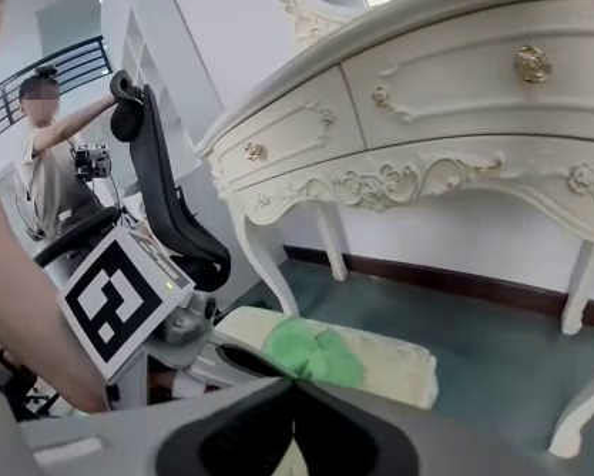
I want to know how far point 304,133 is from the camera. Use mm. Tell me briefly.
Roughly 341 millimetres.
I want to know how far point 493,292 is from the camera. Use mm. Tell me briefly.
Roughly 578 millimetres.
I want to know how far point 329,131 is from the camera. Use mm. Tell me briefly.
Roughly 313 millimetres.
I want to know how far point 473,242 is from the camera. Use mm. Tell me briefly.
Roughly 600 millimetres.
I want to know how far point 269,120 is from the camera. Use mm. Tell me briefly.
Roughly 368 millimetres.
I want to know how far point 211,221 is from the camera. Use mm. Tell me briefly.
Roughly 1191 millimetres.
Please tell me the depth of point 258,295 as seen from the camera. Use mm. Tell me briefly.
Close to 1243 millimetres.
